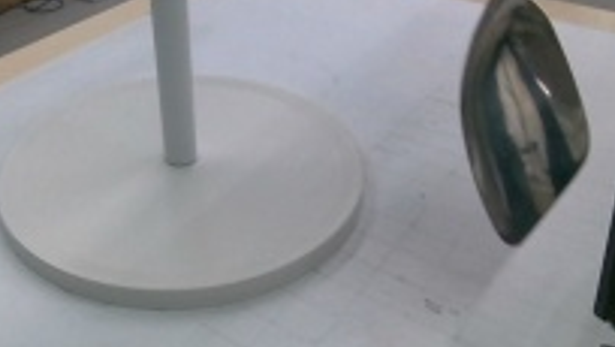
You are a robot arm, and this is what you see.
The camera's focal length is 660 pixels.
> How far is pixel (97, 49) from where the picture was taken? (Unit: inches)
Pixel (97, 49) sits about 20.2in away.
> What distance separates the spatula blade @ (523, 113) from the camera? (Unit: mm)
Its depth is about 252mm.
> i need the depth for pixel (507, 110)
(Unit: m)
Roughly 0.253m.
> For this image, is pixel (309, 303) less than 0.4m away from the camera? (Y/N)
Y
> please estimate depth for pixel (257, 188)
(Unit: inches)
Roughly 14.0in.
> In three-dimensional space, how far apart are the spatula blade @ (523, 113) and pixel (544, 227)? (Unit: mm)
Roughly 131mm in a straight line.
